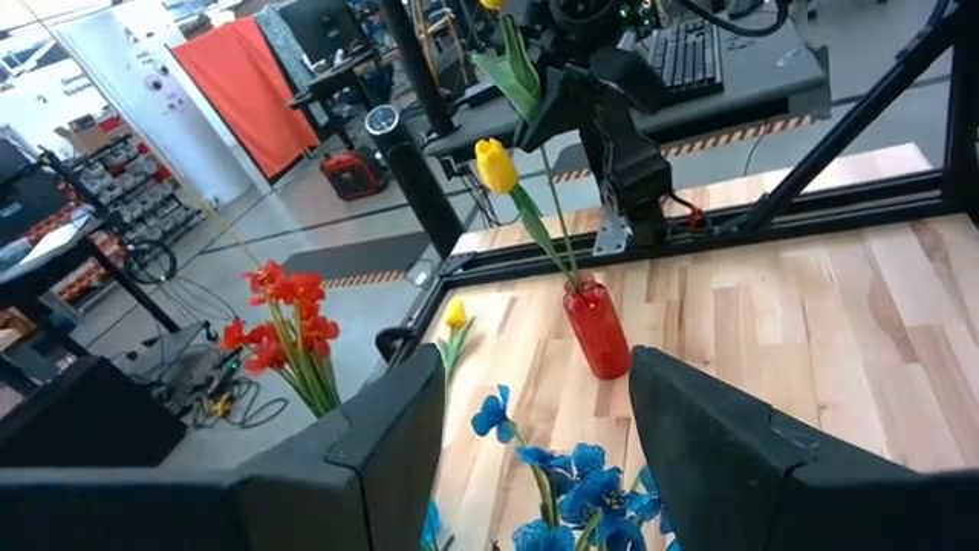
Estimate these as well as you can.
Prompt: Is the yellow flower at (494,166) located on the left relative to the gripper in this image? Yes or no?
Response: Yes.

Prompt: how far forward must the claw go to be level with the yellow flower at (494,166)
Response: 0.321 meters or so.

